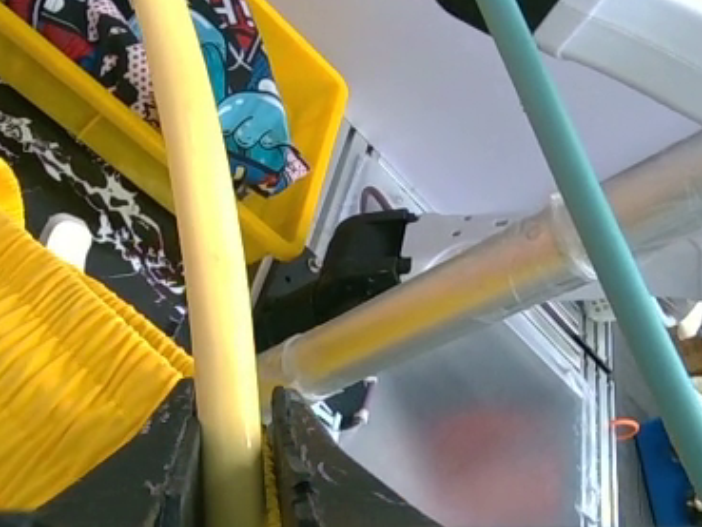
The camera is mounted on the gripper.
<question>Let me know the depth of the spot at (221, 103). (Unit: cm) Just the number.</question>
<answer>54.3</answer>
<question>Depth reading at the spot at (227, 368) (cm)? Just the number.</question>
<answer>11.2</answer>
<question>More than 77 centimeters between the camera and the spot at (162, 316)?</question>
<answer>no</answer>
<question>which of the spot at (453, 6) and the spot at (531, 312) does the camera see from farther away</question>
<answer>spot at (531, 312)</answer>
